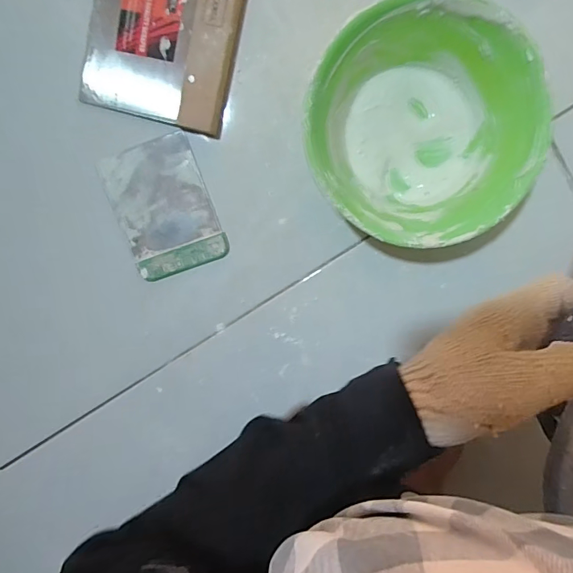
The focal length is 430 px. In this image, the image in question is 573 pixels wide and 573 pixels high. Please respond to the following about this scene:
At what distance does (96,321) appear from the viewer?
1.863ft

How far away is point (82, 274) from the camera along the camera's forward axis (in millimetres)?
542

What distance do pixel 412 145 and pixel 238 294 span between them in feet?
0.64

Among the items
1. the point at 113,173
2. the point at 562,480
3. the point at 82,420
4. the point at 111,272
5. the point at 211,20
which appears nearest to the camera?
the point at 562,480

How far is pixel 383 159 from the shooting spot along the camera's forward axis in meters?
0.36

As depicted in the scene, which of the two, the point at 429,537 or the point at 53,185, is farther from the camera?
the point at 53,185

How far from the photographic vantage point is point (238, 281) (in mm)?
387

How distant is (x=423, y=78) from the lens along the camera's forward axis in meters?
0.34

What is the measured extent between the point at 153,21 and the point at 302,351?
11.75 inches

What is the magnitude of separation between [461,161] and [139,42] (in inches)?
10.88

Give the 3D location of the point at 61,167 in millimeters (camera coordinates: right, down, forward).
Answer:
(-262, -139, 517)

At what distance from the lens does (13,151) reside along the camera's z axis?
455 mm

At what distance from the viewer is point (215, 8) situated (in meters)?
0.33

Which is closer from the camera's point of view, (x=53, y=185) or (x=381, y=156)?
(x=381, y=156)

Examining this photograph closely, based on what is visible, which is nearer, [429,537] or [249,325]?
[429,537]

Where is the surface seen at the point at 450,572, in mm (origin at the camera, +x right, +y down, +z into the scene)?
(40, 70, 106)

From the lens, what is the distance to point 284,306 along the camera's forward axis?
0.38 m

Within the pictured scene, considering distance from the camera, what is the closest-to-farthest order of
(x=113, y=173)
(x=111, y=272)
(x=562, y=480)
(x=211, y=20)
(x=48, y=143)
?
(x=562, y=480), (x=211, y=20), (x=113, y=173), (x=48, y=143), (x=111, y=272)

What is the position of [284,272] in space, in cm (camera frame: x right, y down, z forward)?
(-0.1, -1.3, 38.8)

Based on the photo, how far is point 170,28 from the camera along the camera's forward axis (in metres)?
0.34

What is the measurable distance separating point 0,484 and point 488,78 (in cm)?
56.4

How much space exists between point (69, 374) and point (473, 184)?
49.0cm

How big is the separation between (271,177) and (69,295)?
307 mm
